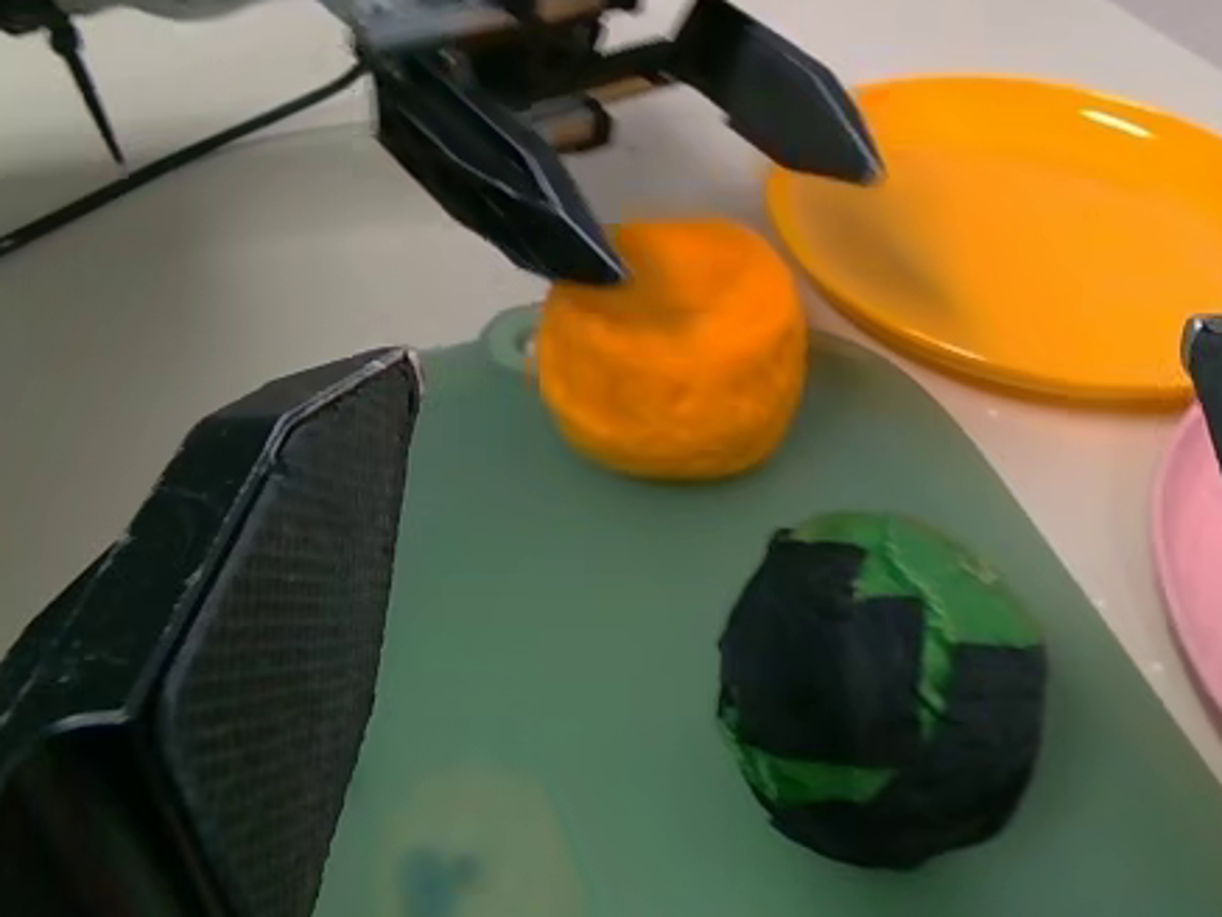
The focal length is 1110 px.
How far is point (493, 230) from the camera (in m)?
0.253
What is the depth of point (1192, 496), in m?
0.292
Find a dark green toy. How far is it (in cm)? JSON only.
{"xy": [882, 705], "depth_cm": 18.9}
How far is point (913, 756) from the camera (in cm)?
18.8
